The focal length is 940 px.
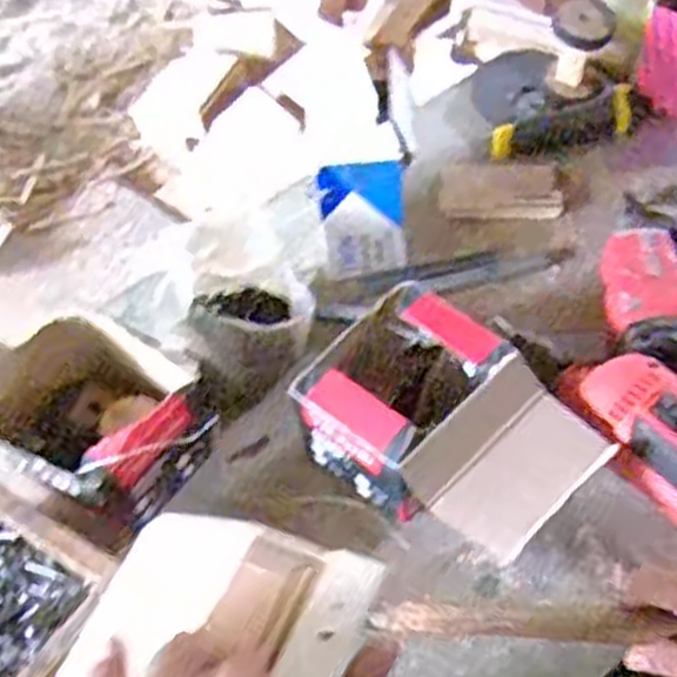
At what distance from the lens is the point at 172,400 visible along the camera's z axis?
0.608m

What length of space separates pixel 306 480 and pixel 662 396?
0.792 feet

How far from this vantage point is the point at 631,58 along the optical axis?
0.803 metres

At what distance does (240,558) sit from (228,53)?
0.919 metres

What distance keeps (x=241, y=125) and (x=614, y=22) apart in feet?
1.627

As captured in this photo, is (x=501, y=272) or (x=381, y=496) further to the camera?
(x=501, y=272)

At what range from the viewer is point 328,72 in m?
1.166

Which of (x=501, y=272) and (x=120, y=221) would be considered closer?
(x=501, y=272)

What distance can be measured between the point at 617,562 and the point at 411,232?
313 millimetres

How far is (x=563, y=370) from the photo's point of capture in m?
0.627

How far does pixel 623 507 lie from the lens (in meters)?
0.622

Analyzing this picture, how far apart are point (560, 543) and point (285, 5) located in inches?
36.82

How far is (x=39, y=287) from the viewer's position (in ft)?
3.612

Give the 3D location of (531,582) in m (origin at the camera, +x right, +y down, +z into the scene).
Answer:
(0.126, 0.158, 0.586)

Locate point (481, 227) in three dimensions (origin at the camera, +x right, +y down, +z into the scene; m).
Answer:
(0.117, -0.086, 0.770)

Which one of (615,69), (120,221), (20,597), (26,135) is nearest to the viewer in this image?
(20,597)

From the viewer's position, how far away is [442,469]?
568 mm

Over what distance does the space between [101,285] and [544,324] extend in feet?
1.890

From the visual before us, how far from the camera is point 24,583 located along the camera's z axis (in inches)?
22.45

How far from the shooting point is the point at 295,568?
349 millimetres

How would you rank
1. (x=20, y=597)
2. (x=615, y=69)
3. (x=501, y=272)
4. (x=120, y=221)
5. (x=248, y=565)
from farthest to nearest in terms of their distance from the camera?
(x=120, y=221)
(x=615, y=69)
(x=501, y=272)
(x=20, y=597)
(x=248, y=565)

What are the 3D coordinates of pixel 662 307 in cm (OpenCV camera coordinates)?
(22.4, -2.1, 64.0)

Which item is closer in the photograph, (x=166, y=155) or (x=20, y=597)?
(x=20, y=597)
